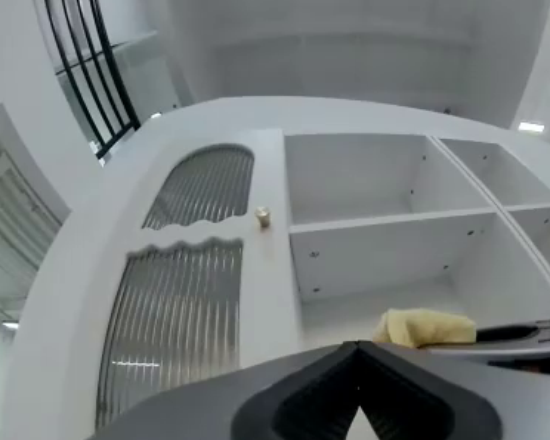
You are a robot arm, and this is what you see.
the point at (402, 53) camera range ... 257.2cm.
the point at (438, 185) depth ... 46.6cm.
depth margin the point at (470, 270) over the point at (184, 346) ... 12.8cm.
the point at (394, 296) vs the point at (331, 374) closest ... The point at (331, 374).
